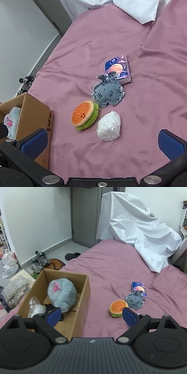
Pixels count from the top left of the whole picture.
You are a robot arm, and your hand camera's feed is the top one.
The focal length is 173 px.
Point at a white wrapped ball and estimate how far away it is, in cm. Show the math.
Position in the image: (109, 125)
Endpoints: (107, 141), (110, 112)
Apparent size = √((110 - 107)² + (141 - 112)²) = 29 px
Physical size ≈ 4.9 cm
Depth = focal length × physical size / apparent size = 173 × 4.9 / 29 = 29.2 cm
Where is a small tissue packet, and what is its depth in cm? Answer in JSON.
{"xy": [118, 68], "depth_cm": 35.4}
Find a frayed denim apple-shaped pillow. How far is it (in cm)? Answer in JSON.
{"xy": [108, 94], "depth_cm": 32.7}
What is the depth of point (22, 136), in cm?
29.3
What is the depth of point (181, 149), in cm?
9.0
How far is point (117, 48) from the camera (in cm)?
42.7
